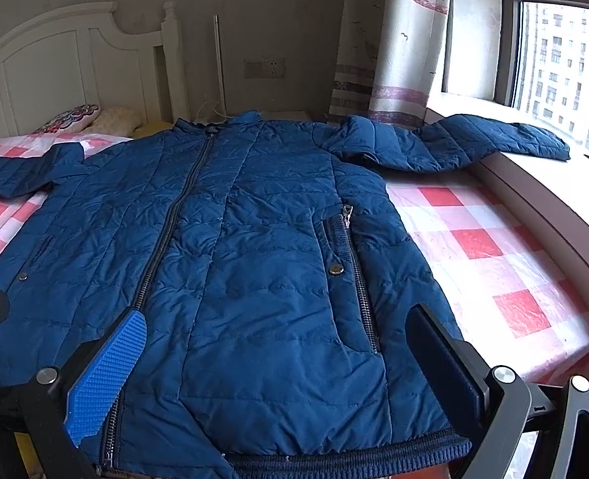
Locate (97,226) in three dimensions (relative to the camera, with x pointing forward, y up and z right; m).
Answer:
(0.327, 0.014, -0.239)

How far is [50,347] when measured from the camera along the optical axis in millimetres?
183

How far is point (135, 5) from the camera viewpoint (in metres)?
0.937

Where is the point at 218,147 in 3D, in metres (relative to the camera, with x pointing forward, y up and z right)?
(0.522, 0.161, -0.133)

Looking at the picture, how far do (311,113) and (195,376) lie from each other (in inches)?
52.30

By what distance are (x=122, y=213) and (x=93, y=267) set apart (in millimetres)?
103

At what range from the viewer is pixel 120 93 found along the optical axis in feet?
3.748

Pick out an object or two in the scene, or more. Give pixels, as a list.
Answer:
- windowsill (579, 202)

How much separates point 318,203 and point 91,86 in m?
1.386

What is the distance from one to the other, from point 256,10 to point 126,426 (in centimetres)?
138.1

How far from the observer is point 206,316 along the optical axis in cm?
22.6

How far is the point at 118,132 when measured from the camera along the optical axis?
1.027m

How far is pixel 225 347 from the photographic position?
201mm

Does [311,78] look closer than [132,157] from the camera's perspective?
No

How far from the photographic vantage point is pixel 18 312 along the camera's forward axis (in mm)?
208

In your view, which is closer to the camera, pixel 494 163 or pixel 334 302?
pixel 334 302

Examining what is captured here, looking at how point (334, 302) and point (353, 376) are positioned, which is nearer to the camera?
point (353, 376)

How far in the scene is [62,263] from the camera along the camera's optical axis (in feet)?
0.883
